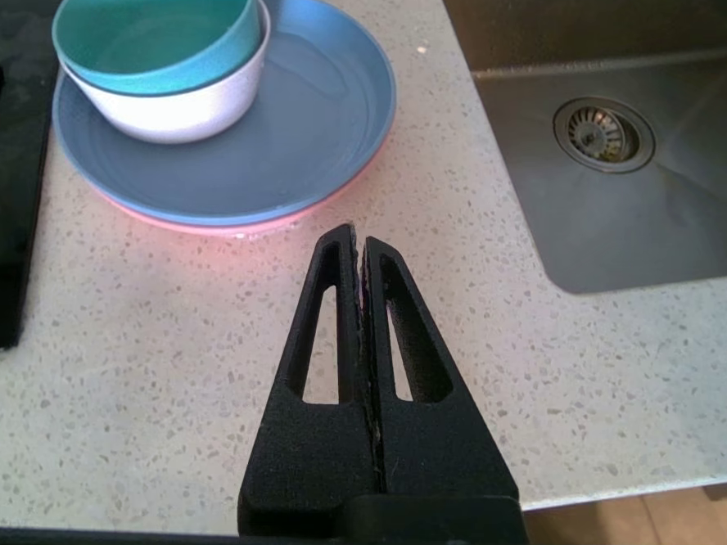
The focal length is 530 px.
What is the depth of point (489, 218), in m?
0.314
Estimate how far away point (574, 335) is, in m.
0.279
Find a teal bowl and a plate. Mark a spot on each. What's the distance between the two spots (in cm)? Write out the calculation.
Teal bowl: at (156, 24), depth ≈ 33.4 cm
Plate: at (240, 180), depth ≈ 32.6 cm
Offset across the image ≈ 11.3 cm
Depth offset = 33.4 − 32.6 = 0.8 cm
Straight-line distance = √(offset across the image² + depth offset²) = √(11.3² + 0.8²) = 11.3 cm
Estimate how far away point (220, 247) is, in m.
0.310
